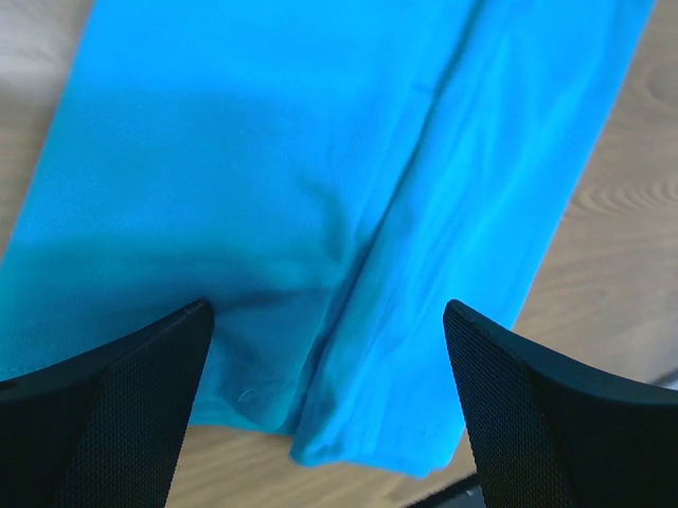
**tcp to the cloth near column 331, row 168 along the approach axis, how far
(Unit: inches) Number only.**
2

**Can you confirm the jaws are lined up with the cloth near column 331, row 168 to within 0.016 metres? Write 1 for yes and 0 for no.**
0

